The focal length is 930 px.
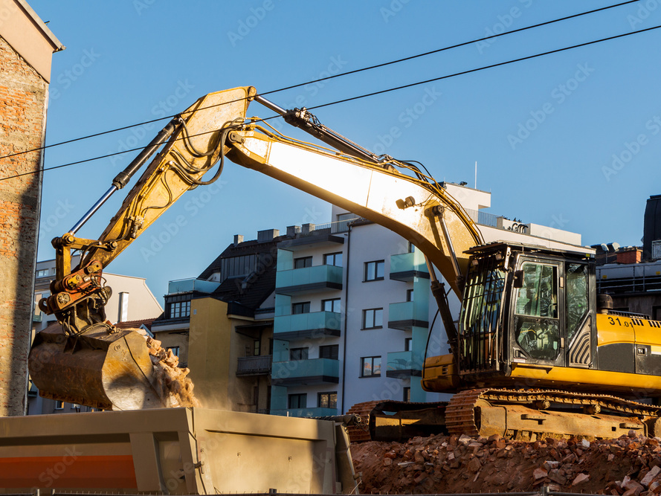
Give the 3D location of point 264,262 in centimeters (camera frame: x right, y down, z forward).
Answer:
(-412, 88, 5808)

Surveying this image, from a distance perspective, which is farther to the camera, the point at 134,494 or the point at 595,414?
the point at 595,414

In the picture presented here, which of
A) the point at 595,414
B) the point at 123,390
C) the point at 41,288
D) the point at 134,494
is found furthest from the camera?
the point at 41,288

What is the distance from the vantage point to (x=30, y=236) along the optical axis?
22.1 metres

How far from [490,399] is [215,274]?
50.9m

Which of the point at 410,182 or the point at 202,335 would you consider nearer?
the point at 410,182

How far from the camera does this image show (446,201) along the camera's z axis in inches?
617

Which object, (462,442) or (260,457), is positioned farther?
(462,442)

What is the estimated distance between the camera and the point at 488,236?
46060mm

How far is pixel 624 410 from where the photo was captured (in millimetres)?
15333

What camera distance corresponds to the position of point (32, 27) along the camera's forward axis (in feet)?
76.0

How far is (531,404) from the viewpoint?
1453 centimetres

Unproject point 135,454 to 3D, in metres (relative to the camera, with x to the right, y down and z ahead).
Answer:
(-1.52, 1.62, 7.30)

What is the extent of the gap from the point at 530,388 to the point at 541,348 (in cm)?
77

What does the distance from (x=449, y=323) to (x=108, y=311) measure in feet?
169

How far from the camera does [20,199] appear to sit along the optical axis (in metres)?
22.0

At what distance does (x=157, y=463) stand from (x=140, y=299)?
6180 centimetres

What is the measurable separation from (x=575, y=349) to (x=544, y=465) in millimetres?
3211

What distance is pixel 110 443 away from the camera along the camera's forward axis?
24.6 feet

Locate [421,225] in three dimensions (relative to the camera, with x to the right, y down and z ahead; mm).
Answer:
(1499, -369, 15359)

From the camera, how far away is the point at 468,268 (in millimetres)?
15283

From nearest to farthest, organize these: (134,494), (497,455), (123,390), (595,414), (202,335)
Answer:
(134,494)
(123,390)
(497,455)
(595,414)
(202,335)

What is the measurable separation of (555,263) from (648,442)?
3797 mm
